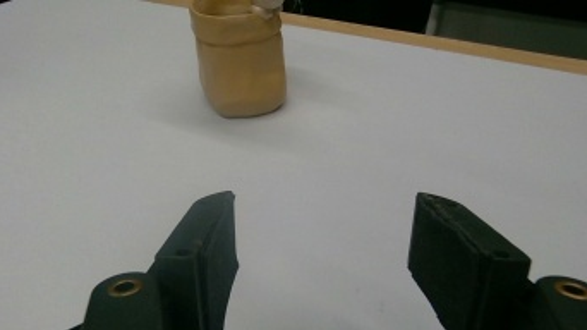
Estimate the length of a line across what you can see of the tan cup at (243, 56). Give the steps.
Physical size ≈ 6.3 cm
Opposite edges: (200, 60), (282, 53)
Apparent size = √((282 − 200)² + (60 − 53)²) = 82 px
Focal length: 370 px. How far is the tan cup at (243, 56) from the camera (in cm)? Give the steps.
Distance = focal length × physical size ÷ apparent size = 370 × 6.3 ÷ 82 = 28.4 cm
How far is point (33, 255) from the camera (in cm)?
21.1
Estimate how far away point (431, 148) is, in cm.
27.2
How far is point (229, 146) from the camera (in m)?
0.28
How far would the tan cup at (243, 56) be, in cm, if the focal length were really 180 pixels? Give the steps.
Distance = focal length × physical size ÷ apparent size = 180 × 6.3 ÷ 82 = 13.8 cm
